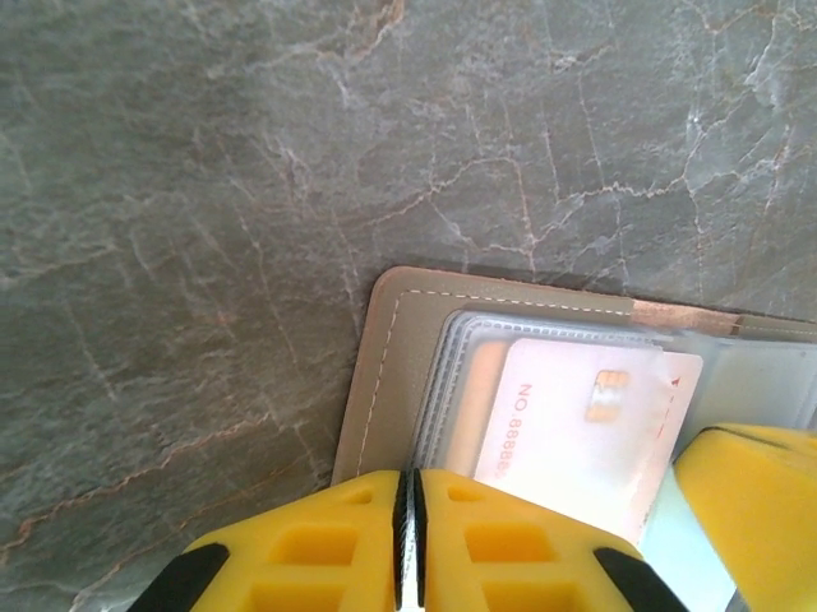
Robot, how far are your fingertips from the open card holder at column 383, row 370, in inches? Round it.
1in
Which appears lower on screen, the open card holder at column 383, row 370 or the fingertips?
the fingertips
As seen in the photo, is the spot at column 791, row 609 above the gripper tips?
no
